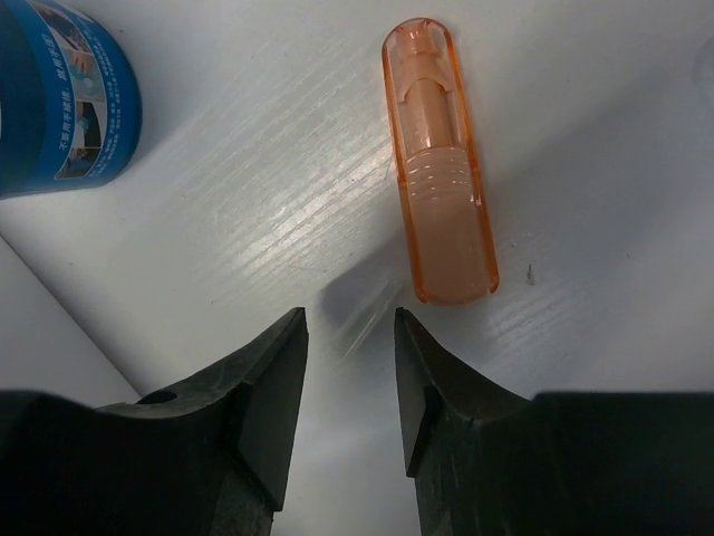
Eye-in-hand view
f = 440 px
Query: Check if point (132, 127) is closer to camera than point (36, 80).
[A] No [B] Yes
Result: A
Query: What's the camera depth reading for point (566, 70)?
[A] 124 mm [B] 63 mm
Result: A
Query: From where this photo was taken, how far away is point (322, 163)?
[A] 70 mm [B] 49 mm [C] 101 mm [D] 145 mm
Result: D
